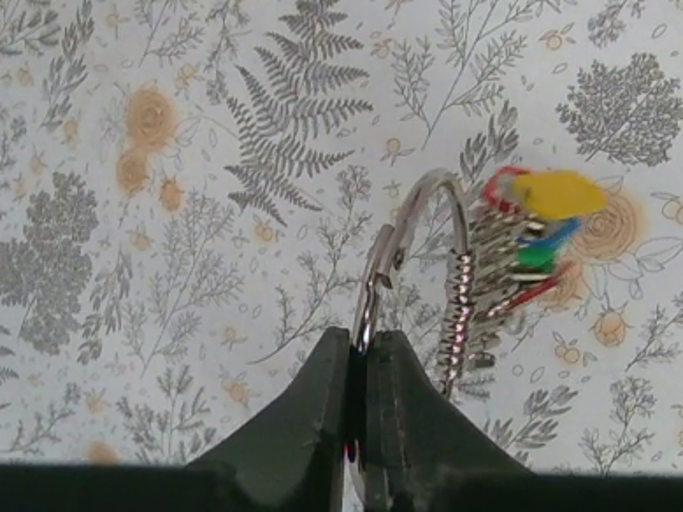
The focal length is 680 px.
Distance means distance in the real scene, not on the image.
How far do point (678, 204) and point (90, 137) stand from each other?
1.325ft

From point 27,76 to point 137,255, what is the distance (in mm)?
170

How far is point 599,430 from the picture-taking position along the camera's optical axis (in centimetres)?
37.3

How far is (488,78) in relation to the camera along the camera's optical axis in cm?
37.6

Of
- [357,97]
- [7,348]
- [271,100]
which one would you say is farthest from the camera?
[7,348]

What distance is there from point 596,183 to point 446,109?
93 mm

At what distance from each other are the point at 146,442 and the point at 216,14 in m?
0.319

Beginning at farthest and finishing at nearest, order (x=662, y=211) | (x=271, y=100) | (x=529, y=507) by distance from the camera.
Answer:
(x=271, y=100)
(x=662, y=211)
(x=529, y=507)

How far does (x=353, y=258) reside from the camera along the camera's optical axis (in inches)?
16.88

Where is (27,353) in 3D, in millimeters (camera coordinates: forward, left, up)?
(577, 261, -81)

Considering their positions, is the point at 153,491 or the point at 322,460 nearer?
the point at 153,491

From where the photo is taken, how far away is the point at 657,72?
0.337 metres

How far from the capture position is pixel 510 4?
36.6 cm

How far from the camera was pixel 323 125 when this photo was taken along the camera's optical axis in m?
0.426

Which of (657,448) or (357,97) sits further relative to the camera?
(357,97)

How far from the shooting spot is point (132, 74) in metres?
0.490

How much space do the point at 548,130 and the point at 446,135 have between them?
58 millimetres

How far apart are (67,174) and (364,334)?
18.03 inches

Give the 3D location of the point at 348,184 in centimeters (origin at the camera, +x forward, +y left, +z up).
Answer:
(42.4, -0.5, 4.4)

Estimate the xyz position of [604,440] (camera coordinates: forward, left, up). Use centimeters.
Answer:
(37.2, -14.7, -10.3)

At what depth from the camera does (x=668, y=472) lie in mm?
359

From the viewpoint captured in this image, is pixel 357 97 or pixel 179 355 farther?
pixel 179 355

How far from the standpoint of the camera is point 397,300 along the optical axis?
418 millimetres
